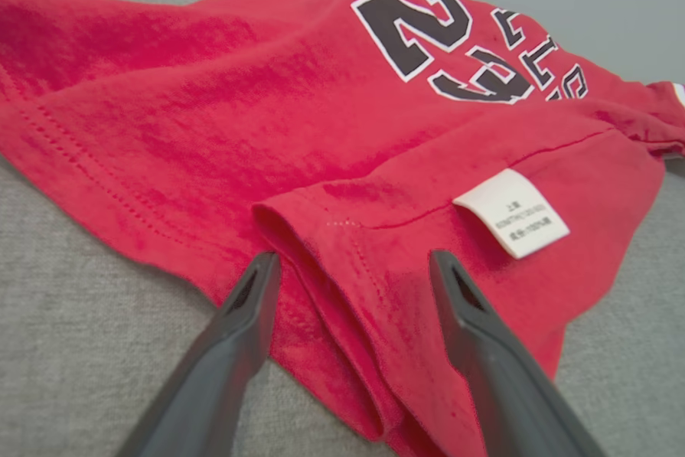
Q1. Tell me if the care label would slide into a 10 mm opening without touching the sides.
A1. no

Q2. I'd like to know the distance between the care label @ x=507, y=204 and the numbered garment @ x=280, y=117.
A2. 87 mm

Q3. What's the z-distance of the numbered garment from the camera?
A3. 138 mm

